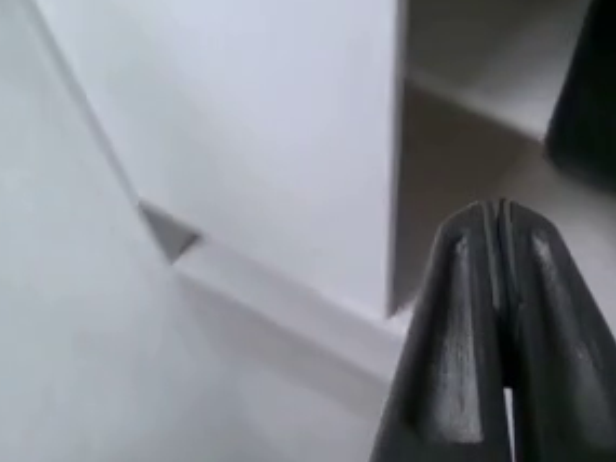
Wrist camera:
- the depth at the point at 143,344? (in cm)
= 75
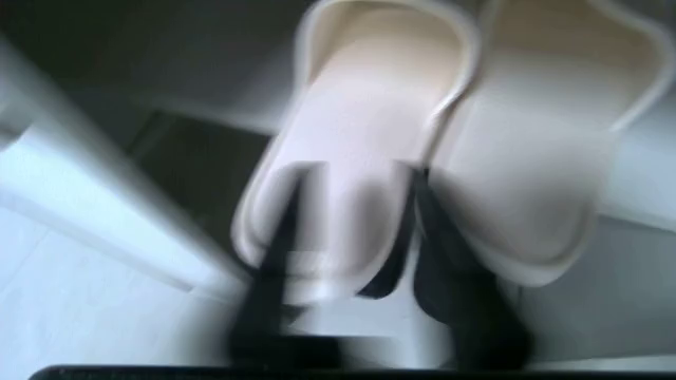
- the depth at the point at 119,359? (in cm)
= 66
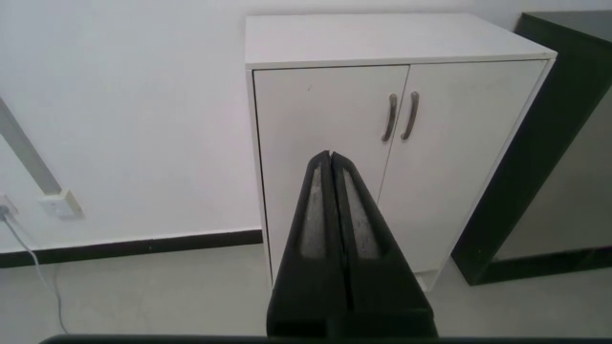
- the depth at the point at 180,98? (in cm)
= 72
